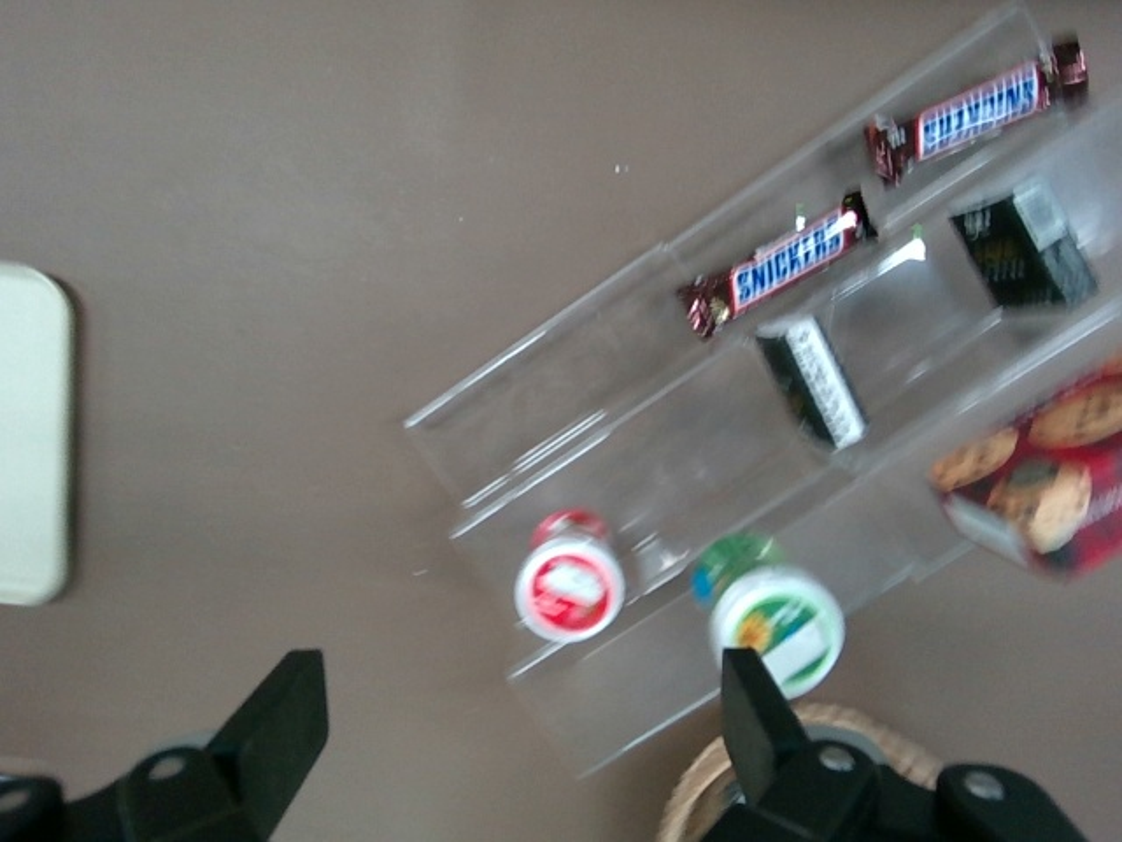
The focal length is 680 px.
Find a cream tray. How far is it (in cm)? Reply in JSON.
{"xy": [32, 430], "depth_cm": 52.8}
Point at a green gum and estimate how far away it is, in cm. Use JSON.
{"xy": [777, 627], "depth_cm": 30.0}
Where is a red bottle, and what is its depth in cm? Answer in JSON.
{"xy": [570, 579], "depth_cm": 36.0}
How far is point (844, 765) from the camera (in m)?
0.092
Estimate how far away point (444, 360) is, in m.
0.520
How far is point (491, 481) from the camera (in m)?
0.530
